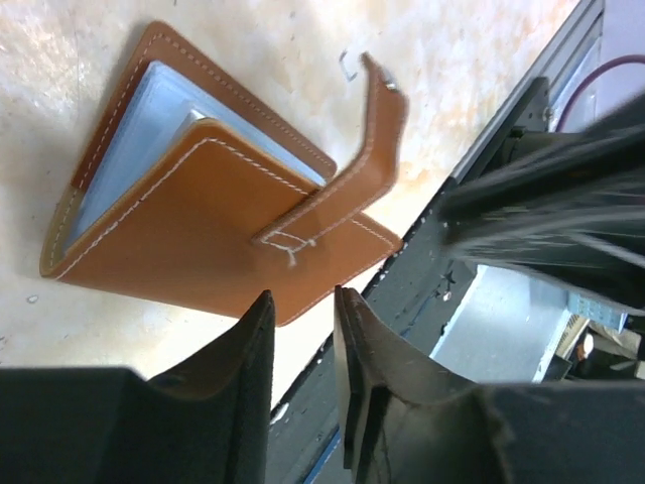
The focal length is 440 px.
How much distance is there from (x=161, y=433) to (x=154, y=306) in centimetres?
12.8

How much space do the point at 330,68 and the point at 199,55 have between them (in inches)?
2.85

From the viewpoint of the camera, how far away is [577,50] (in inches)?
19.72

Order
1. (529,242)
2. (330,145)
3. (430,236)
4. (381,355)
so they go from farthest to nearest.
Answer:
(430,236) → (330,145) → (529,242) → (381,355)

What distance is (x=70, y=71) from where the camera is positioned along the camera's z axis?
0.399 ft

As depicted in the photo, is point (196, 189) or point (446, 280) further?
point (446, 280)

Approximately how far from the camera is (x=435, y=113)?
28.9 cm

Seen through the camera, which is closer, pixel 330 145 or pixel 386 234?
pixel 386 234

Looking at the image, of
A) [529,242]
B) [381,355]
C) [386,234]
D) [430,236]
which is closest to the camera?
[381,355]

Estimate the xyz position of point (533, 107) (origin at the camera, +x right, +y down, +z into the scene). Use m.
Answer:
(0.194, -0.124, 0.404)

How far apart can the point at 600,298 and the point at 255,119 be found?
0.144 m

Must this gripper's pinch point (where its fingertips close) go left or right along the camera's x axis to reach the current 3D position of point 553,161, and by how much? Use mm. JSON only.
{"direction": "right", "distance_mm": 75}

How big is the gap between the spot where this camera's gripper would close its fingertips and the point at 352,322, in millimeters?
37

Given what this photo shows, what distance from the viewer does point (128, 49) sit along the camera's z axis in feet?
0.435

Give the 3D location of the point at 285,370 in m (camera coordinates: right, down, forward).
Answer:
(-0.020, 0.068, 0.230)

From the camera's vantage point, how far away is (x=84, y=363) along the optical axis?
145 millimetres

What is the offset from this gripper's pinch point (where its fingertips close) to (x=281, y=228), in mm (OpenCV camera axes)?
(-9, -24, -14)

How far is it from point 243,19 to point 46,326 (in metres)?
0.127

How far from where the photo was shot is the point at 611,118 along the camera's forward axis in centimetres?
13.2

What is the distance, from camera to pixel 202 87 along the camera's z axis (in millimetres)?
152

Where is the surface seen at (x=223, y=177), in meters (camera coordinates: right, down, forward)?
(-0.026, -0.017, 0.113)

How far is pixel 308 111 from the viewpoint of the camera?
0.652 ft

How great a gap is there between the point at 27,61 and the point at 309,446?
23.5 cm

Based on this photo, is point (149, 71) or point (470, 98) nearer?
point (149, 71)

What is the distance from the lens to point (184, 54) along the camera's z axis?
145 mm

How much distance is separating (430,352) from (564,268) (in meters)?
0.218

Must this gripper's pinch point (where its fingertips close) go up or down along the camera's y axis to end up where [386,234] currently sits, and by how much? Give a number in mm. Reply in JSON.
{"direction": "up", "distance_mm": 22}
